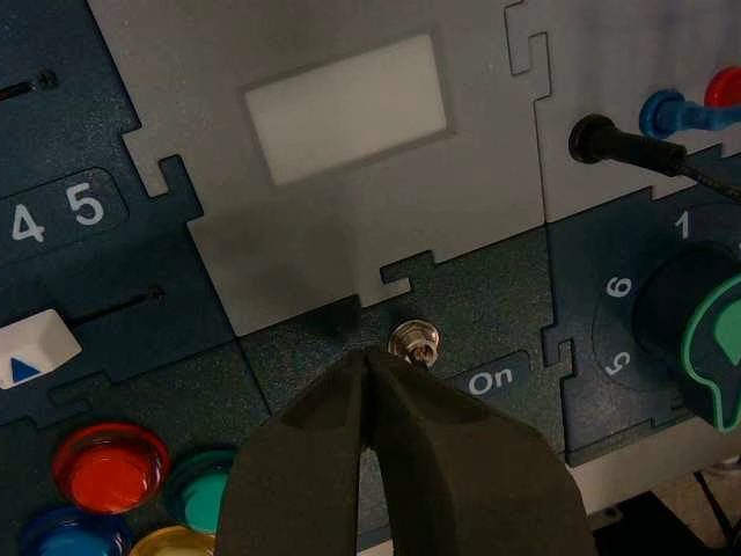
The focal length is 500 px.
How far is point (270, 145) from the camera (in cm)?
12.6
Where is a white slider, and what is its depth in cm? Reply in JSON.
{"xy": [27, 346], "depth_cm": 11.6}
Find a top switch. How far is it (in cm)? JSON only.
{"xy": [415, 342], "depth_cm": 15.2}
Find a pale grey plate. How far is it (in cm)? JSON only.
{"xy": [347, 105], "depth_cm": 12.6}
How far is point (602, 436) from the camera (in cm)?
19.6
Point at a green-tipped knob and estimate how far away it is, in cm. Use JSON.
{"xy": [732, 337], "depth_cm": 16.0}
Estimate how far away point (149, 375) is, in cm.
14.3
